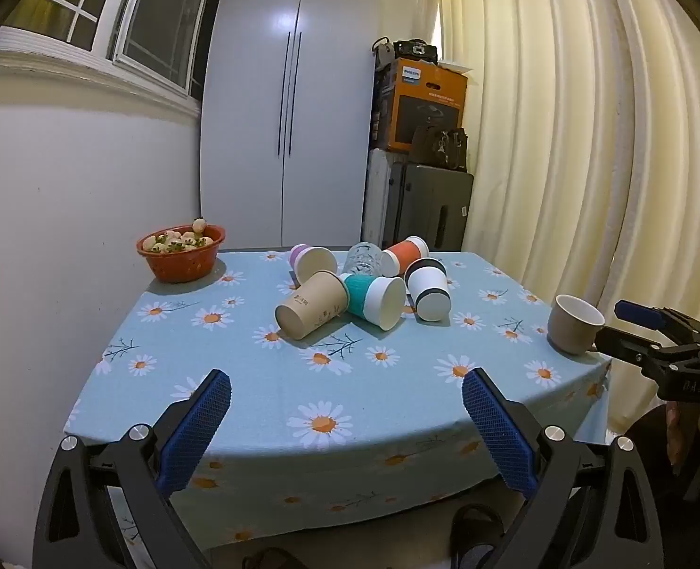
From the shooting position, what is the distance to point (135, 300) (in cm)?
81.2

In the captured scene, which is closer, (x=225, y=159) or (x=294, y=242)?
(x=225, y=159)

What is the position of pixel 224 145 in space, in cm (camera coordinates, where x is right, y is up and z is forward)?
(-72.3, 80.8, 143.4)

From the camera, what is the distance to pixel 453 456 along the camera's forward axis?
11.55 inches

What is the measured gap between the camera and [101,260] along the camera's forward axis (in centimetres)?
58.6

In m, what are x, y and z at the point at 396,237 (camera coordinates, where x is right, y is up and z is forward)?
(0.247, 0.248, 1.508)

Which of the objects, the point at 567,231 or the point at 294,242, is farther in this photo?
the point at 294,242

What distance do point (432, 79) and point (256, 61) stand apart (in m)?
0.998

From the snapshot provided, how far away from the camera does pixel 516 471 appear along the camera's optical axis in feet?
0.198

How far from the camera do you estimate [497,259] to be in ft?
4.129

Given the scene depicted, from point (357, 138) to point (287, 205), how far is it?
591 mm

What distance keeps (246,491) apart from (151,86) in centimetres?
121.9

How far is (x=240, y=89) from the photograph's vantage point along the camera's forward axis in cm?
130.8

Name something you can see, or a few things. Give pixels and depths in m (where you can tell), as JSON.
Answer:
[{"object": "clear glass", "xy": [362, 259]}, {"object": "beige mug", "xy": [574, 323], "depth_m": 0.339}, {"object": "blue daisy cloth", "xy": [262, 382], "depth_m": 0.295}]

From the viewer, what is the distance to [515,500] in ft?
1.588

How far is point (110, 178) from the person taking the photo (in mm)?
595

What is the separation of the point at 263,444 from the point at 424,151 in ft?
4.665

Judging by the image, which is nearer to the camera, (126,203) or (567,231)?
(126,203)
